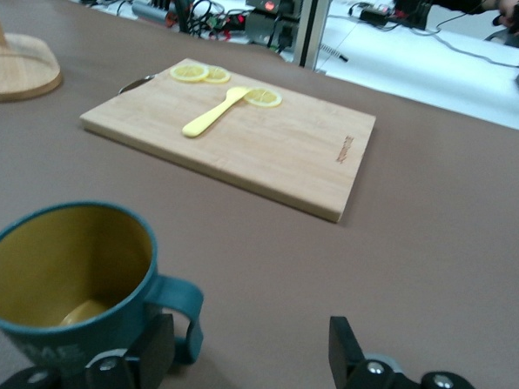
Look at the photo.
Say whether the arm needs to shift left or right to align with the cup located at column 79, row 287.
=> Left.
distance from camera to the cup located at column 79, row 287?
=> 9.3 inches.
